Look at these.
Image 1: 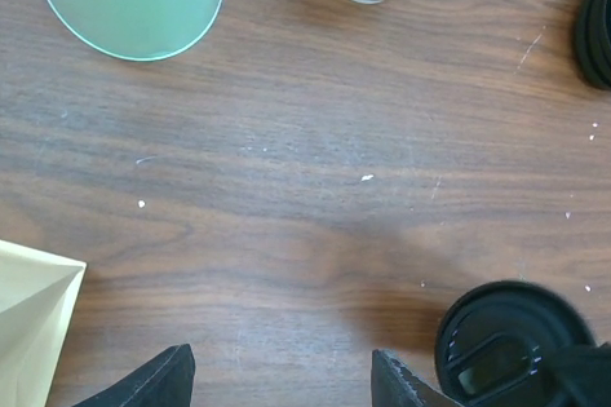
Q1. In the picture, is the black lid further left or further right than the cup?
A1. right

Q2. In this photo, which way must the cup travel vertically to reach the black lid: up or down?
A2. down

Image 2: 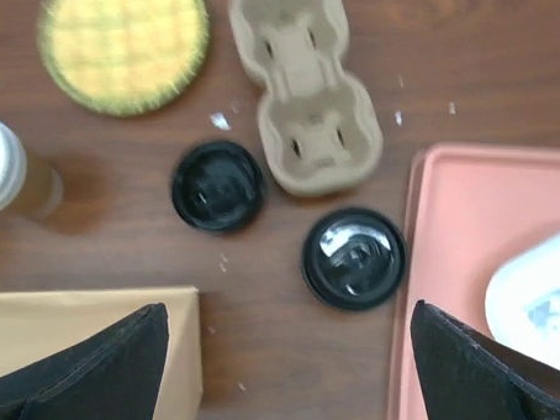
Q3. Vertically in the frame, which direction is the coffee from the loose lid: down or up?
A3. down

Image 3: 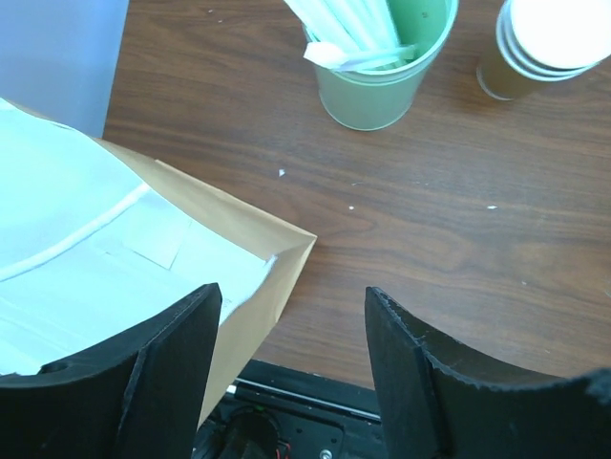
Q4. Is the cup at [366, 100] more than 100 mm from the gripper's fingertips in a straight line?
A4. yes

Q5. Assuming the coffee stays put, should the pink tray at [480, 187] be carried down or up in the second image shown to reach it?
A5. down

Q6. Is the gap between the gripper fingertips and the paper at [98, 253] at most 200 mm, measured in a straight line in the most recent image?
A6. no

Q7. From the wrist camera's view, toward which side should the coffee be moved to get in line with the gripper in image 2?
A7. left

